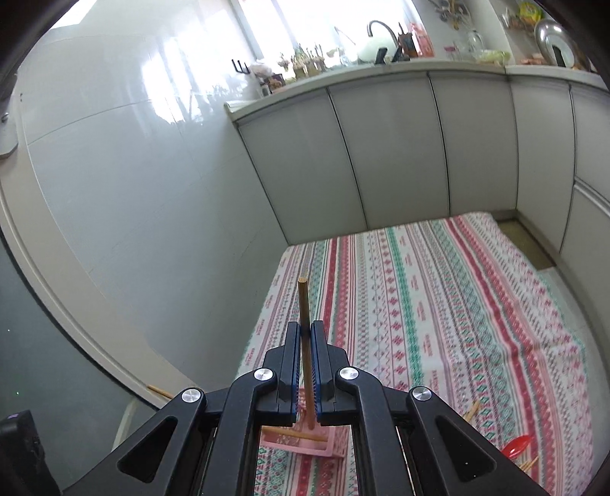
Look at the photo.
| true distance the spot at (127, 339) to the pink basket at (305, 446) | 0.276 meters. |
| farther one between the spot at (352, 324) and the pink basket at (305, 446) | The spot at (352, 324). |
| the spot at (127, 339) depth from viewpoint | 0.255 meters. |
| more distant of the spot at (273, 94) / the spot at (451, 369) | The spot at (273, 94). |
